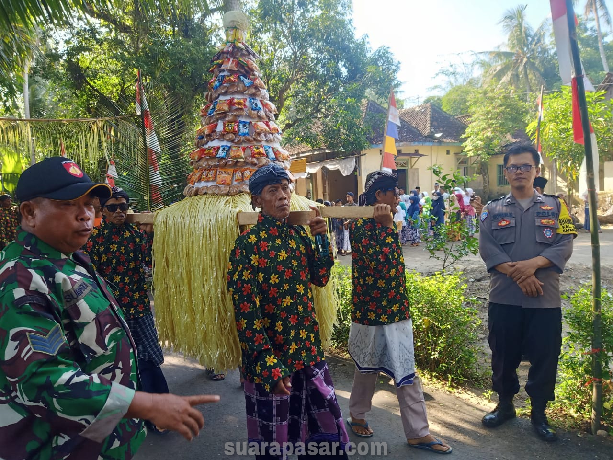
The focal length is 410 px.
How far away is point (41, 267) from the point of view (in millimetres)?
1180

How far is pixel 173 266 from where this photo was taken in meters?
2.66

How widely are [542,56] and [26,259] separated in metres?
34.3

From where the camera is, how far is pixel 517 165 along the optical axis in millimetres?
2738

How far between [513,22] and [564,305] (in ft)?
97.8

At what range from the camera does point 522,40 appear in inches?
1091

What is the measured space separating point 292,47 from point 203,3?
7.93 meters

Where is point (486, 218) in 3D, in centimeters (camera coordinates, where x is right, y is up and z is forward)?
(129, 8, 290)

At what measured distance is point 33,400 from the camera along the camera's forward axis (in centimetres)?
106

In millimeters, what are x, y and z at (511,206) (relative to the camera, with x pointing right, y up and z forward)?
(1422, 164, 2811)

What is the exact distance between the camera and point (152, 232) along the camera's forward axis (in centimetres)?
302

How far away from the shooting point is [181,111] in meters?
4.68

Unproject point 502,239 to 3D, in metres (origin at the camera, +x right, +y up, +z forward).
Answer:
(1.36, -0.06, 2.81)

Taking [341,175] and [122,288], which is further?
[341,175]

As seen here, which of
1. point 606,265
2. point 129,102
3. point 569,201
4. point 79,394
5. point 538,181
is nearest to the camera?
point 79,394

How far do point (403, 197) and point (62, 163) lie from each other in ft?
39.5

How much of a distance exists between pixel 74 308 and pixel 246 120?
2018mm

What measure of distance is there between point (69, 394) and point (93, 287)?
363 mm

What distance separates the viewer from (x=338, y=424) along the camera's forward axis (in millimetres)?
2047

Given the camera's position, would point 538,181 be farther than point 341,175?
No

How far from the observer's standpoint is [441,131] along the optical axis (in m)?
20.0

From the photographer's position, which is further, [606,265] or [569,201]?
[569,201]

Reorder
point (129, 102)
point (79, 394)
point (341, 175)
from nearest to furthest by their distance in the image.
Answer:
point (79, 394) → point (129, 102) → point (341, 175)
